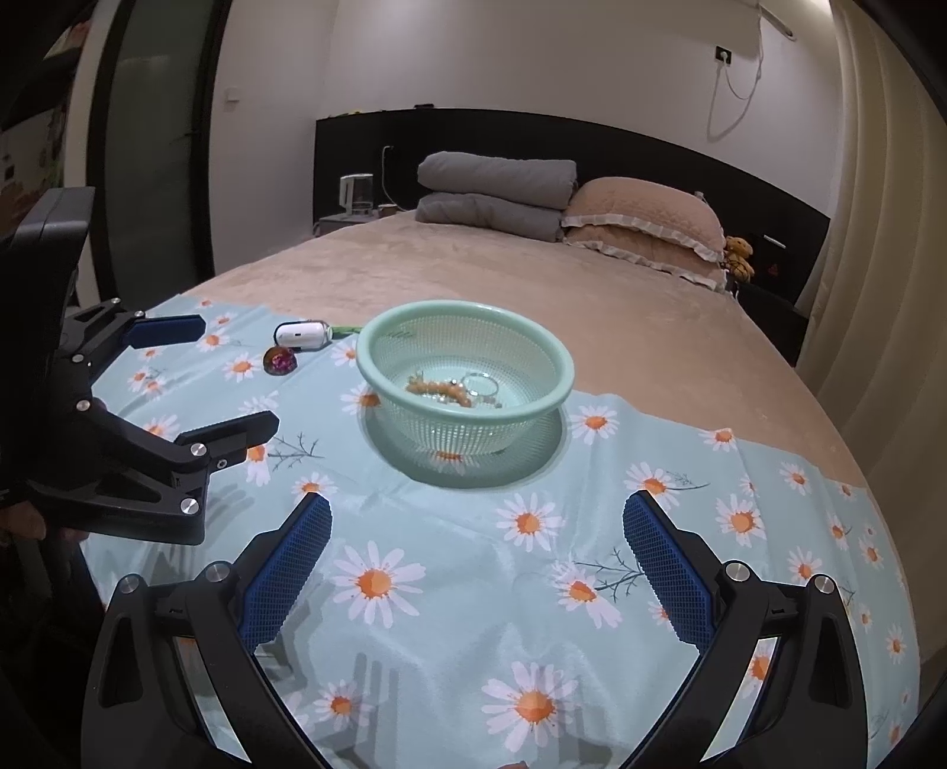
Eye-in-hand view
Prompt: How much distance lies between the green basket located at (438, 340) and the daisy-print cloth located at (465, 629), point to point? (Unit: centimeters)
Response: Around 32.5 centimeters, point to point.

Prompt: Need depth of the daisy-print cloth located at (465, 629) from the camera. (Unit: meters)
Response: Its depth is about 0.202 meters.

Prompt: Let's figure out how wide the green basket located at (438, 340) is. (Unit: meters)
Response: Close to 0.184 meters.

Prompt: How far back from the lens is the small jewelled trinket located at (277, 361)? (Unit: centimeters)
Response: About 40.6 centimeters from the camera.

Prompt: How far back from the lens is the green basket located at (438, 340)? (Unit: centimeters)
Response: I'd say 44.0 centimeters.

